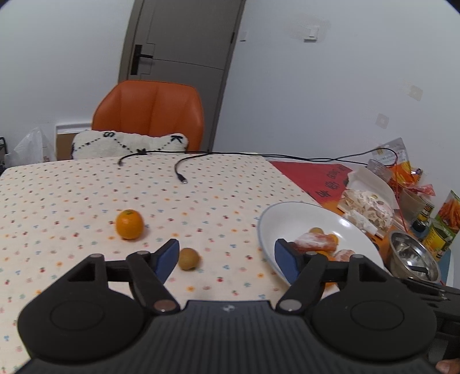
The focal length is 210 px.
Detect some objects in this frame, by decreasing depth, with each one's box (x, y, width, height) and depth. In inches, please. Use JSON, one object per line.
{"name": "gray door", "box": [124, 0, 120, 150], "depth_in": 53.4}
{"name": "orange leather chair", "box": [92, 80, 112, 71], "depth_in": 32.8}
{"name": "black and white pillow", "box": [71, 130, 117, 29], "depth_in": 26.4}
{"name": "colorful snack bag", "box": [372, 138, 46, 53], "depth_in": 22.8}
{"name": "white bowl", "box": [258, 202, 126, 81], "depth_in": 13.2}
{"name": "orange fruit", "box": [116, 209, 28, 30], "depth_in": 9.6}
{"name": "small brown round fruit", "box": [178, 248, 22, 22], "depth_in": 9.1}

